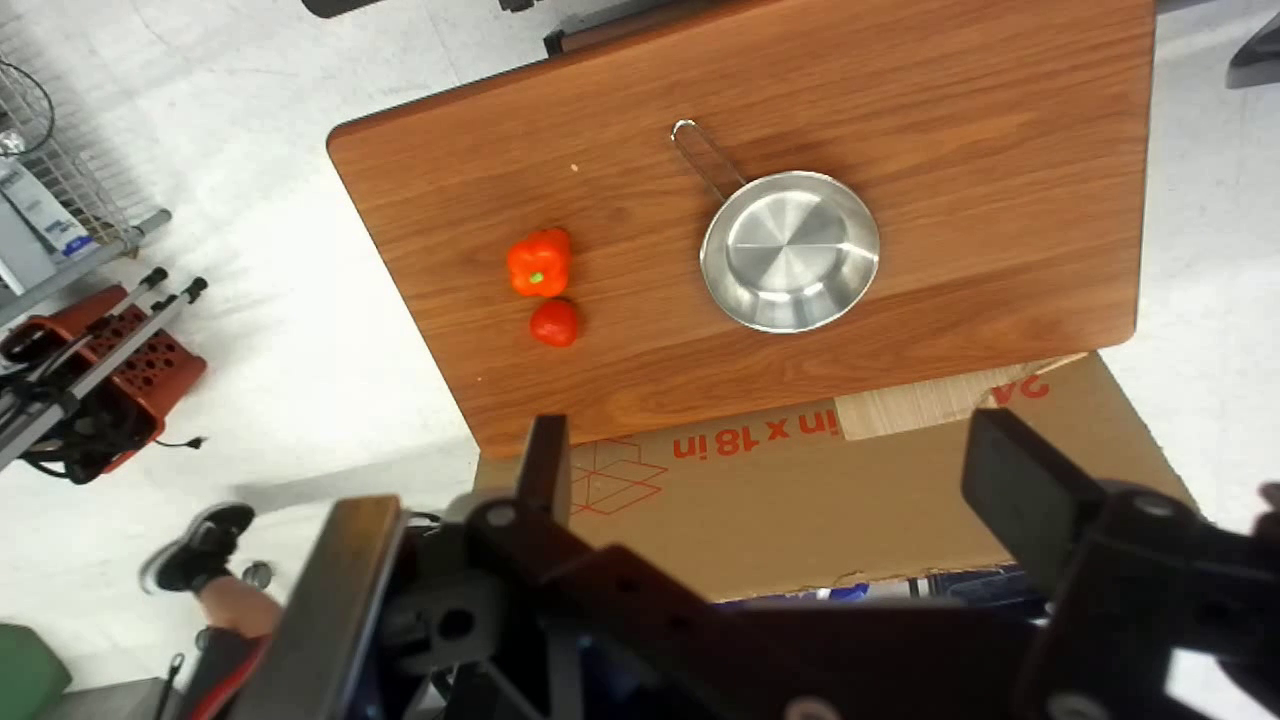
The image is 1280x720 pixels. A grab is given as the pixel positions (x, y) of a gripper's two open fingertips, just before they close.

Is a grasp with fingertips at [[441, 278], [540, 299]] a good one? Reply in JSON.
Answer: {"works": false, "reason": "slips"}

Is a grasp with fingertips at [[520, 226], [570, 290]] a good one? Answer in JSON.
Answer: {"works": true}

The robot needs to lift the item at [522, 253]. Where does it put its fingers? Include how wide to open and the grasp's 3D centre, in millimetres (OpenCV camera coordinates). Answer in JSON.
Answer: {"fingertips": [[500, 258], [583, 260]], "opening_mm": 66, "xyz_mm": [-76, -78, 573]}

